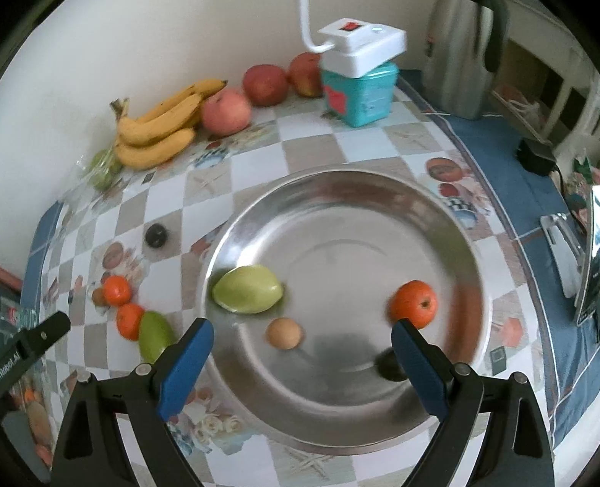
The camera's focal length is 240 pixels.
(1) How far does the camera sit from the small brown fruit at x=285, y=334, in mm?
Solution: Somewhere near 163 mm.
(2) how far between the small brown fruit at x=285, y=334 and the pale green fruit at x=247, y=288
I need it in mm.
Solution: Somewhere around 43 mm.
(3) Checking: how far is the steel bowl at x=447, y=219 from my camera right now, in mm?
Solution: 172 mm, roughly.
(4) What distance is the pale green fruit at x=247, y=288 from the camera at, in mm?
Solution: 169 mm, roughly.
